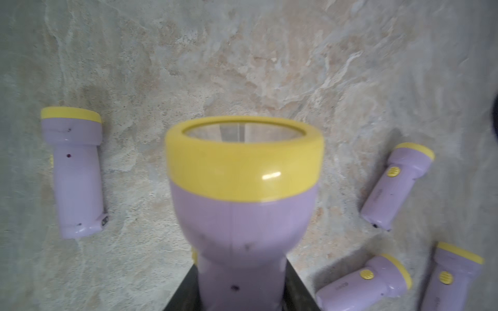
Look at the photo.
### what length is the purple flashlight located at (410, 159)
approx. 4.9 inches

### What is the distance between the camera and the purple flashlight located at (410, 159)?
approx. 9.6 inches

